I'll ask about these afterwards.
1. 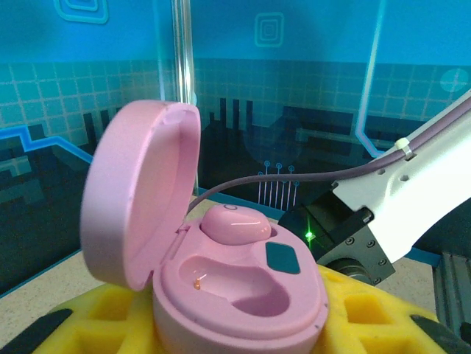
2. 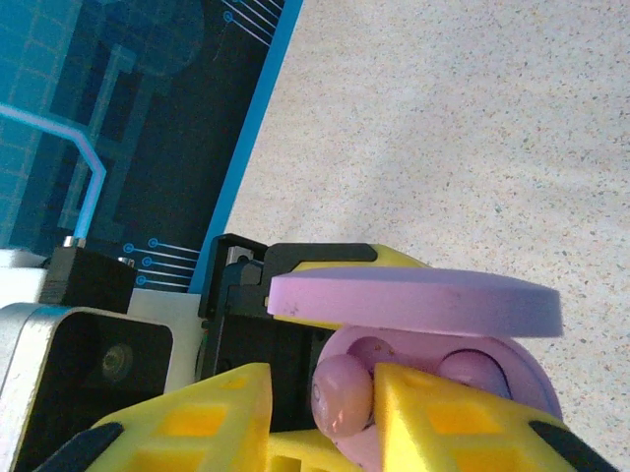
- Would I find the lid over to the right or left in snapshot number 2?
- right
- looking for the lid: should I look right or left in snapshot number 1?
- left
